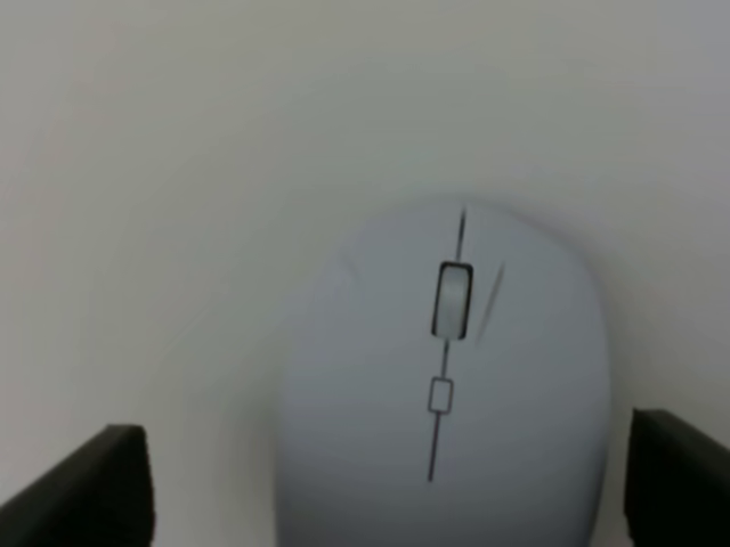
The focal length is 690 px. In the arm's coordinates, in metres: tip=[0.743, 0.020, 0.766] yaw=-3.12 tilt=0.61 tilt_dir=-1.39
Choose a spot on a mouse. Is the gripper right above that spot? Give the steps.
Mouse: pixel (445, 405)
Going straight down, the gripper lands at: (387, 443)
Offset right in the picture ≈ 0.011 m
Offset up in the picture ≈ 0.008 m
Picture right, in the arm's axes = (cos(yaw), sin(yaw)) = (cos(-3.12), sin(-3.12)) = (-1.000, -0.022)
Picture up, in the arm's axes = (-sin(yaw), cos(yaw)) = (0.022, -1.000)
Move = offset right × picture right + offset up × picture up = 0.011 × (-1.000, -0.022) + 0.008 × (0.022, -1.000) = (-0.011, -0.008) m
Target = tip + move = (0.743, 0.020) + (-0.011, -0.008) = (0.732, 0.012) m
Length of the move = √((-0.011)² + (-0.008)²) = 0.014 m
Lined up (within 0.02 m)? 0.014 < 0.02, so yes
